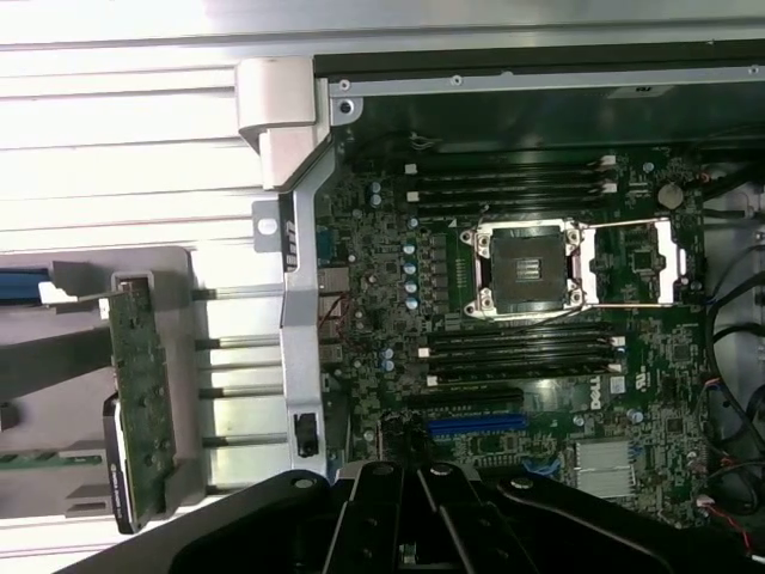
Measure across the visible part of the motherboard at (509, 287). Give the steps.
Actual span ≈ 24.1 cm
Opposite edges: (508, 153), (512, 465)
Span in the image = √((512 - 508)² + (465 - 153)²) = 312 px
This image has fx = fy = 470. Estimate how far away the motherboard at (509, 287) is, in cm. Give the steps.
Distance = focal length × actual span / span in the image = 470 × 24.1 / 312 = 36.3 cm
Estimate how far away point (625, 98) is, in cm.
24.0
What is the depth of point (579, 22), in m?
0.365
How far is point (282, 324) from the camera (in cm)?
20.9
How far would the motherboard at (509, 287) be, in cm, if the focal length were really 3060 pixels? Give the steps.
Distance = focal length × actual span / span in the image = 3060 × 24.1 / 312 = 236.4 cm
